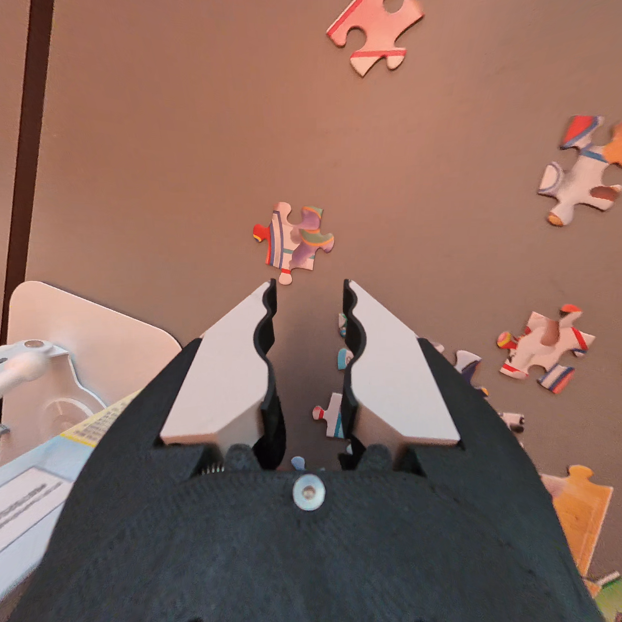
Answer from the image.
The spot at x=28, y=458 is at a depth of 9.1 cm.
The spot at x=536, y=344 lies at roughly 15.0 cm from the camera.
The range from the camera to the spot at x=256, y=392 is 7.3 cm.
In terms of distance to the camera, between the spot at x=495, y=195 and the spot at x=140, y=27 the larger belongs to the spot at x=140, y=27.
